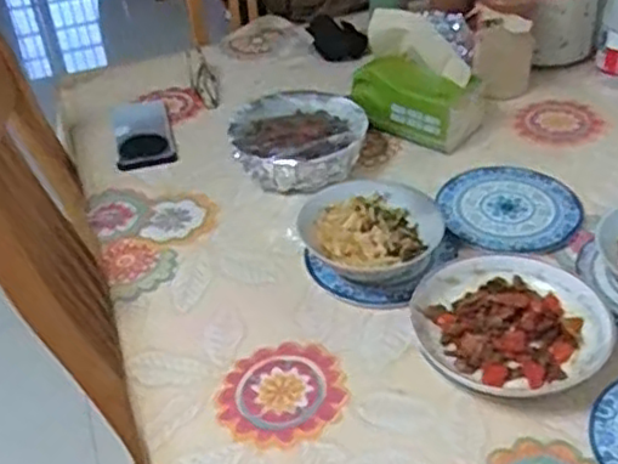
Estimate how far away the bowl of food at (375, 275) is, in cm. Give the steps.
Opposite edges: (297, 230), (444, 230)
Physical size ~ 16.0 cm
Size in the image = 444 - 297 = 147 px
Focal length ~ 780 px
Depth = focal length * physical size / size in the image = 780 * 16.0 / 147 = 84.9 cm
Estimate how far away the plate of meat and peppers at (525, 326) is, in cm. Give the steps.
Opposite edges: (412, 323), (615, 324)
Physical size ~ 19.5 cm
Size in the image = sqrt((615 - 412)**2 + (324 - 323)**2) = 203 px
Depth = focal length * physical size / size in the image = 780 * 19.5 / 203 = 74.9 cm
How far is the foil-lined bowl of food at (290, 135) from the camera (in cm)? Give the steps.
Opposite edges: (228, 133), (366, 133)
Physical size ~ 18.0 cm
Size in the image = 366 - 228 = 138 px
Depth = focal length * physical size / size in the image = 780 * 18.0 / 138 = 101.7 cm
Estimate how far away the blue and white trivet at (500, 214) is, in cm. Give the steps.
Opposite edges: (439, 209), (583, 210)
Physical size ~ 16.9 cm
Size in the image = sqrt((583 - 439)**2 + (210 - 209)**2) = 144 px
Depth = focal length * physical size / size in the image = 780 * 16.9 / 144 = 91.5 cm
